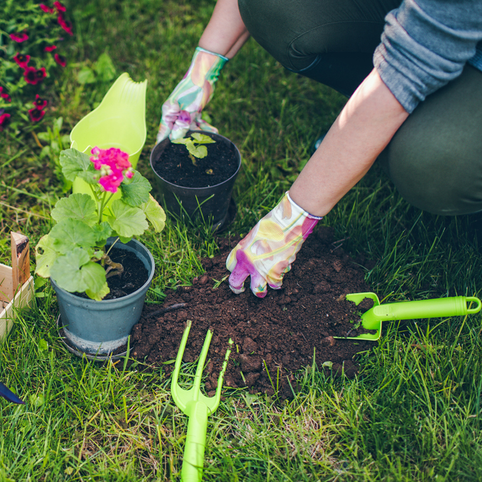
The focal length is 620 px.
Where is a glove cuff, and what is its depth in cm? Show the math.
Location: (301, 209)
Opposite edges: (286, 195), (319, 220)
Size in pixels = sqrt((319 - 286)^2 + (220 - 195)^2) = 41 px
Real size ≈ 6.5 cm
Distance = focal length * real size / size in pixels = 620 * 6.5 / 41 = 98.3 cm
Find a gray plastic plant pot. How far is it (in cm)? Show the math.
Location: (104, 314)
Opposite edges: (74, 345), (152, 257)
Size in pixels = sqrt((152 - 74)^2 + (345 - 257)^2) = 118 px
Real size ≈ 17.9 cm
Distance = focal length * real size / size in pixels = 620 * 17.9 / 118 = 94.1 cm
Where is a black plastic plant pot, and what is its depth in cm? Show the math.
Location: (198, 197)
Opposite edges: (150, 161), (234, 213)
Size in pixels = sqrt((234 - 150)^2 + (213 - 161)^2) = 99 px
Real size ≈ 18.0 cm
Distance = focal length * real size / size in pixels = 620 * 18.0 / 99 = 112.7 cm
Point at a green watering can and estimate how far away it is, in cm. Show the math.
Location: (114, 125)
Opposite edges: (72, 191), (145, 80)
Size in pixels = sqrt((145 - 72)^2 + (191 - 80)^2) = 133 px
Real size ≈ 25.3 cm
Distance = focal length * real size / size in pixels = 620 * 25.3 / 133 = 117.9 cm
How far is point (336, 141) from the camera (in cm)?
91.4
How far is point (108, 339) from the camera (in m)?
0.968
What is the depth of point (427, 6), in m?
0.814
